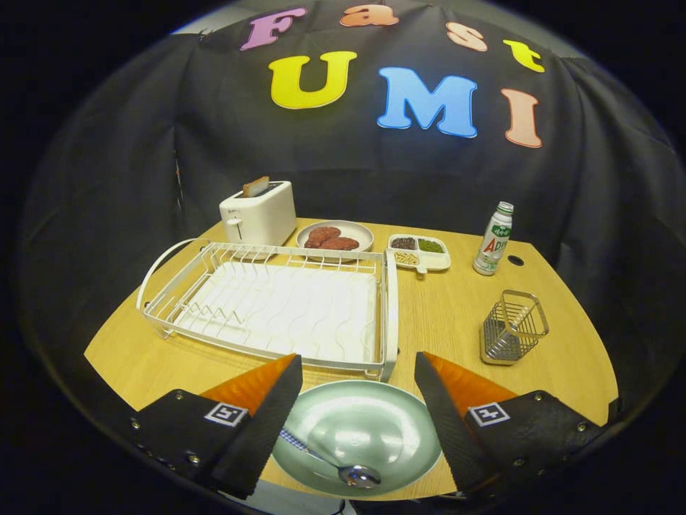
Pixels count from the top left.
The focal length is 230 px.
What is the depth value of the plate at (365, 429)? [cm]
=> About 19.9 centimetres.
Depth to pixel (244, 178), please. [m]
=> About 0.781 metres.
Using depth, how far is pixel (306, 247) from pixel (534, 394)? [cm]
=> About 54.4 centimetres.
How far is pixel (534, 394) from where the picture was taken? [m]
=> About 0.056 metres.
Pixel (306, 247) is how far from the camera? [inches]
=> About 22.2 inches.
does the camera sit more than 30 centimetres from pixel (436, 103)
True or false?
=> True.
